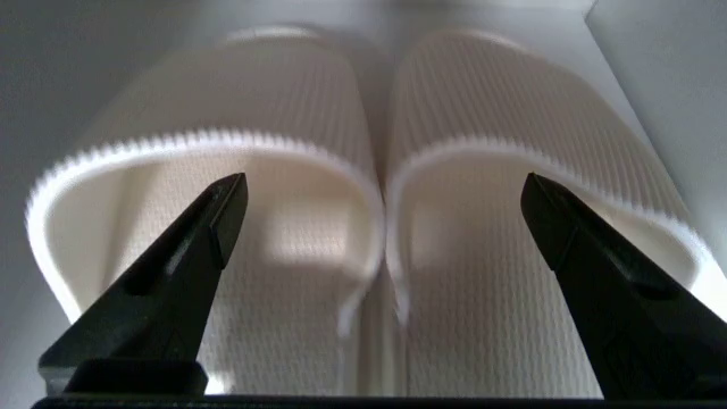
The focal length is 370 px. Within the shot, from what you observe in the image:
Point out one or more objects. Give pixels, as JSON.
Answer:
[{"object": "white slippers", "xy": [284, 245]}]

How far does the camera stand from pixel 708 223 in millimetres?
176

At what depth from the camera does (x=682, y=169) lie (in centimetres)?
18.8
